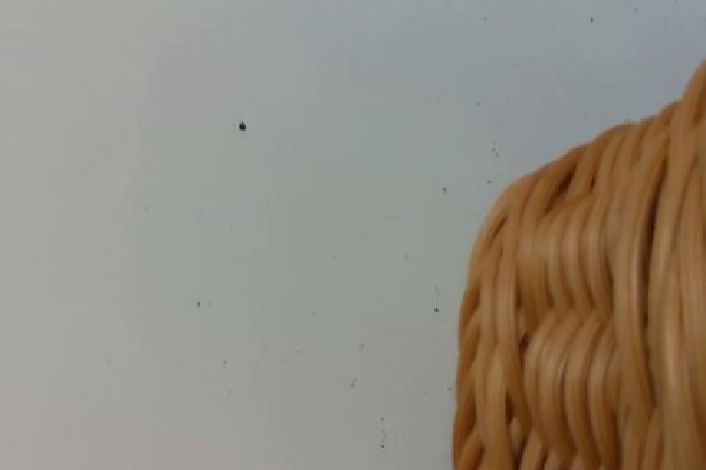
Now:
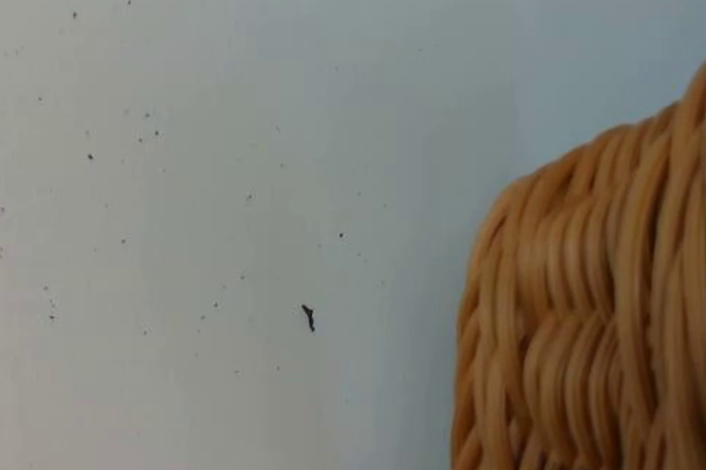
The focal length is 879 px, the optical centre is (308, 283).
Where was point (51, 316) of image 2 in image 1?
[386, 447]
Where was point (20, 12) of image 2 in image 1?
[407, 183]
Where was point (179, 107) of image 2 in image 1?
hidden
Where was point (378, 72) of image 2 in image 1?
hidden
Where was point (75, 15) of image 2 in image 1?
[447, 189]
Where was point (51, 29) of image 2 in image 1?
[427, 200]
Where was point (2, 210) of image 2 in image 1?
[364, 347]
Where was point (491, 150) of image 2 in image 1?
out of view
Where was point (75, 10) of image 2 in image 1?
[448, 186]
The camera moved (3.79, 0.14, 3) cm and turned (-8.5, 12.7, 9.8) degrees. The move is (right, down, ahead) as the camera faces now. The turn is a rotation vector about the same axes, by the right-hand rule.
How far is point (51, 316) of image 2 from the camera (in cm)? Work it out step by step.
In image 1: (386, 447)
Lens distortion: small
Without the rotation = (386, 447) rotated by (8.5, -12.7, -9.8) degrees = (207, 316)
Disparity in x = 207 − 51 = 156 px
Pixels from centre = 207 − 308 = -101 px
Depth = (focal length × move right − pixels from centre × move ahead) ÷ disparity = (879 × 3.79 − (-101) × 3) ÷ 156 = (3331.41 − (-303)) ÷ 156 = 3634.41 ÷ 156 = 23.3 cm
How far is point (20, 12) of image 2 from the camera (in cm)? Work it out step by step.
In image 1: (407, 183)
Lens distortion: small
Without the rotation = (407, 183) rotated by (8.5, -12.7, -9.8) degrees = (181, 48)
Disparity in x = 181 − 20 = 161 px
Pixels from centre = 181 − 308 = -127 px
Depth = (focal length × move right − pixels from centre × move ahead) ÷ disparity = (879 × 3.79 − (-127) × 3) ÷ 161 = (3331.41 − (-381)) ÷ 161 = 3712.41 ÷ 161 = 23.1 cm
